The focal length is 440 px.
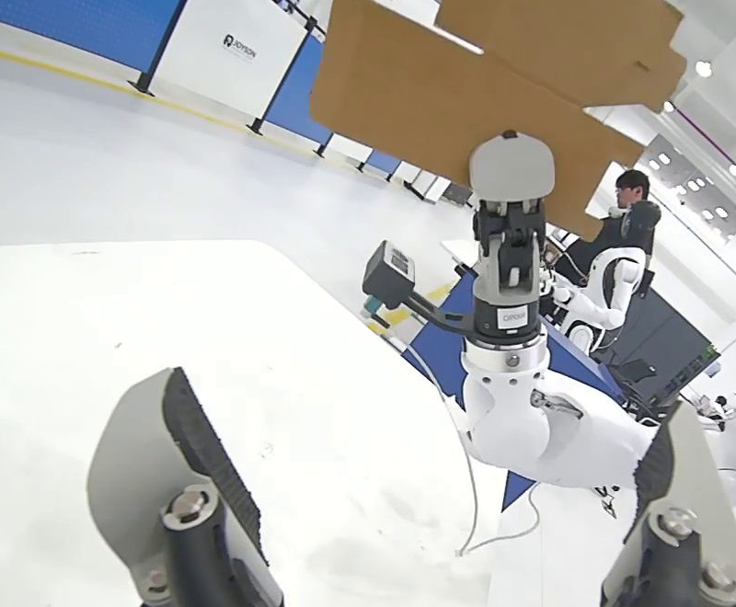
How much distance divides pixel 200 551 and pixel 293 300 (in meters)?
0.67

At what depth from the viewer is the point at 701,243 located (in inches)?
228.71

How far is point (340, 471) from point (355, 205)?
15.301ft

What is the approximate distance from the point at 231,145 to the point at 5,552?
4.06 meters

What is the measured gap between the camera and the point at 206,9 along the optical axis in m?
3.67

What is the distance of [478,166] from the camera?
1.030 feet

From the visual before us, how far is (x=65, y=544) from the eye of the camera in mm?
269

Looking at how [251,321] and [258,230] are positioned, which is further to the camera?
[258,230]

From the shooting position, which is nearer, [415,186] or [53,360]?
[53,360]

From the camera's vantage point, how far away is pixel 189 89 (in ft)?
13.06

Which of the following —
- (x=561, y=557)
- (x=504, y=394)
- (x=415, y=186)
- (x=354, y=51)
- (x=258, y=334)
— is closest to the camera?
(x=354, y=51)

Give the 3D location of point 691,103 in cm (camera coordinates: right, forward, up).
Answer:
(448.9, 595.1, 286.5)

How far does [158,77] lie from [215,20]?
23.76 inches

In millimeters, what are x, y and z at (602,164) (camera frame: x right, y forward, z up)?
(168, 316, 102)

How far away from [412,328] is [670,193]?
17.944 ft

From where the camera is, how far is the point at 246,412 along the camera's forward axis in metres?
0.46

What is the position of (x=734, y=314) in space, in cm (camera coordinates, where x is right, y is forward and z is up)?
(521.4, 558.3, -5.4)

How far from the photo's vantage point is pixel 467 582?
0.42m

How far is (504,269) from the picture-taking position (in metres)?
0.33

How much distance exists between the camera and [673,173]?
619.0cm

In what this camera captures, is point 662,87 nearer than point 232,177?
Yes

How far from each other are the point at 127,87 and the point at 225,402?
149.82 inches

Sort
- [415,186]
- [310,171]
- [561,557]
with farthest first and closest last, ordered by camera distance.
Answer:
[415,186] → [310,171] → [561,557]
